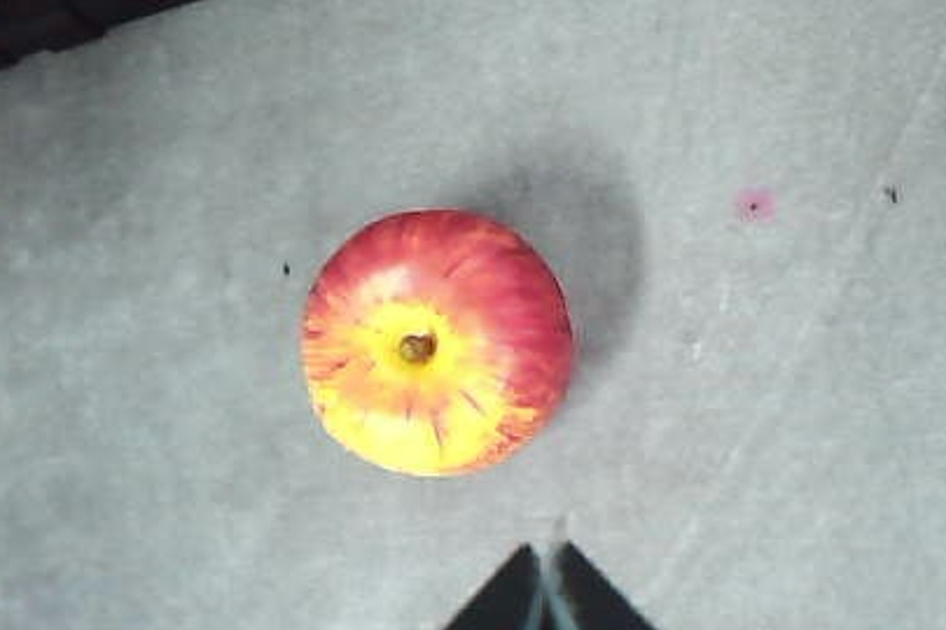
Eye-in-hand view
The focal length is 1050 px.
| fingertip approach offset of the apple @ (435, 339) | 144 mm |
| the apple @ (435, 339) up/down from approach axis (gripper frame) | 20 mm down |
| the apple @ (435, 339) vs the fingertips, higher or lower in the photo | higher |
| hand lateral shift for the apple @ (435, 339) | 30 mm left |
